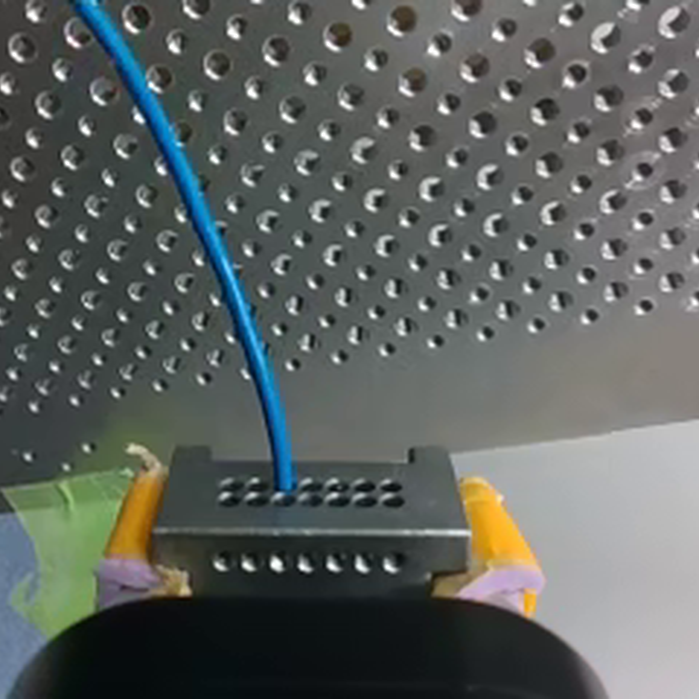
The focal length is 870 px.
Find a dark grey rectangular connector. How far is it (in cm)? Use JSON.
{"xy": [350, 537], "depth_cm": 11.0}
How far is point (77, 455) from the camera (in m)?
0.416
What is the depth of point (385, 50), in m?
0.279
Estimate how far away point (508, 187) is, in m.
0.309
